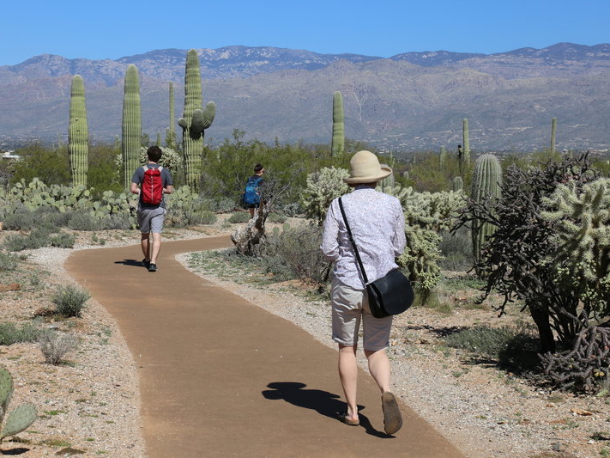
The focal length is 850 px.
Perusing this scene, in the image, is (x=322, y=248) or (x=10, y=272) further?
(x=10, y=272)

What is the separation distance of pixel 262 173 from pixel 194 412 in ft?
40.3

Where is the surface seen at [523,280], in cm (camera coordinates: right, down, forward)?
(203, 48, 795)

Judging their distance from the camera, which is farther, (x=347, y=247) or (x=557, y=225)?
(x=557, y=225)

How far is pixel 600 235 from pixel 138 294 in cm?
647

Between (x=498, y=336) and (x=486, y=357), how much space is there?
520mm

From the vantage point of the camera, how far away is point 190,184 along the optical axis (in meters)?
27.1

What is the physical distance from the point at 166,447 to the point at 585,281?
363 cm

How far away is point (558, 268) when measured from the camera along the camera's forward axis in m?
7.13

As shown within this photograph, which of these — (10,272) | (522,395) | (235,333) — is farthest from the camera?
(10,272)

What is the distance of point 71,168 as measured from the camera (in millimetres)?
25587

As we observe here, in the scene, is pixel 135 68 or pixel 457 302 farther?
pixel 135 68

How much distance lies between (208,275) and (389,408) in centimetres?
857

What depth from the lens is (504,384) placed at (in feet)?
24.3

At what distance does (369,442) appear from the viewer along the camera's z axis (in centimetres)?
566

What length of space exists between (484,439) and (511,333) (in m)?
3.17

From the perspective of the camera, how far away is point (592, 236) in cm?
689

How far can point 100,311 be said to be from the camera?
9.92 metres

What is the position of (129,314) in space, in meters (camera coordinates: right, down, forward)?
(-2.06, 1.00, 9.96)

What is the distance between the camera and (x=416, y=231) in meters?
11.4

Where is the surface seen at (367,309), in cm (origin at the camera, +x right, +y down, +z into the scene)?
(42, 55, 576)

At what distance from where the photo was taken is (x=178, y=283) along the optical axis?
12396mm

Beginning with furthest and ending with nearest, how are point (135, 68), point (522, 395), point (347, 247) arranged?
point (135, 68)
point (522, 395)
point (347, 247)
